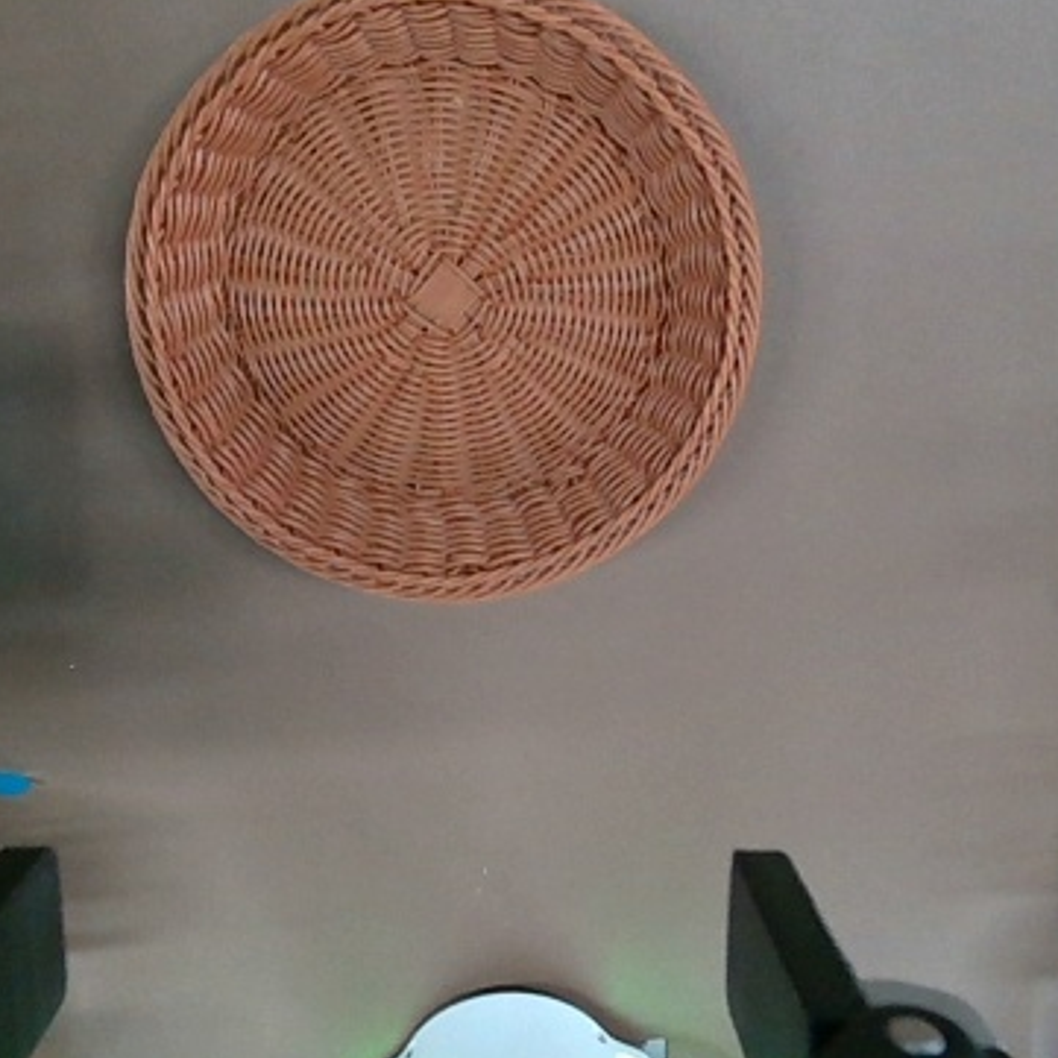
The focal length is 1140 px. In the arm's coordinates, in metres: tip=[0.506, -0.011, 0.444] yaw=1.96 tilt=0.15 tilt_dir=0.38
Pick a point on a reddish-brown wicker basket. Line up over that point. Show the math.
Reddish-brown wicker basket: at (444, 241)
Where the gripper would land: (459, 342)
Gap right in the image: about -0.006 m
Gap up in the image: about 0.050 m
Image right, in the arm's axes = (cos(yaw), sin(yaw)) = (cos(1.96), sin(1.96)) = (-0.379, 0.925)
Image up, in the arm's axes = (-sin(yaw), cos(yaw)) = (-0.925, -0.379)
Move = gap right * image right + gap up * image up = -0.006 * (-0.379, 0.925) + 0.050 * (-0.925, -0.379) = (-0.044, -0.025) m
Target = tip + move = (0.506, -0.011) + (-0.044, -0.025) = (0.462, -0.036) m
Distance to move = sqrt((-0.044)^2 + (-0.025)^2) = 0.051 m
Already lined up (within 0.02 m)? 0.051 >= 0.02, so no
